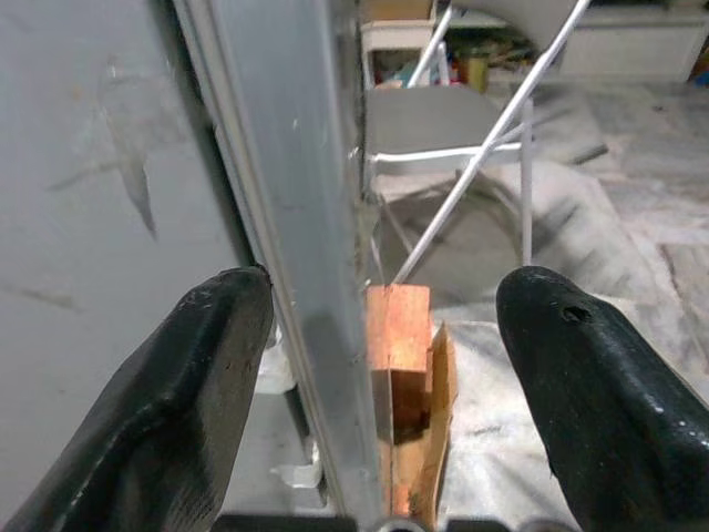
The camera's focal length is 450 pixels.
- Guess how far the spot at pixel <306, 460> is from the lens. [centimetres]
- 29.5cm
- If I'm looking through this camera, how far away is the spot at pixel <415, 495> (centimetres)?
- 76.9cm
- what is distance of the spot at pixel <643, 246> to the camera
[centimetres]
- 119.3cm
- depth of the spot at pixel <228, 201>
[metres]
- 0.154m
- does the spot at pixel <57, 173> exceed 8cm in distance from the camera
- yes
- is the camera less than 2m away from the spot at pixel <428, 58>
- yes
